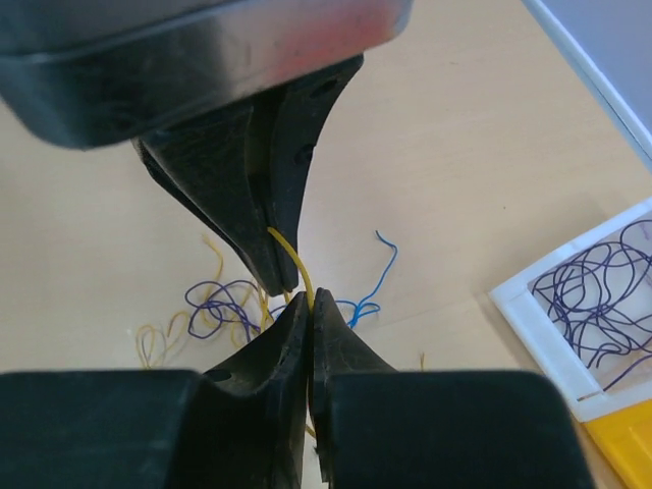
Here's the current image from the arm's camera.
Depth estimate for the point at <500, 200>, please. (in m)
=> 0.423 metres
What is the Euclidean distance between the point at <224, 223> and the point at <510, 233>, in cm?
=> 35.3 centimetres
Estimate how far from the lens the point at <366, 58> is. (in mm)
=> 497 millimetres
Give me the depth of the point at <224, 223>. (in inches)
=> 5.1 inches
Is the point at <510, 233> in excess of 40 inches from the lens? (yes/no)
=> No
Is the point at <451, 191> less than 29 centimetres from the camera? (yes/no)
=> No
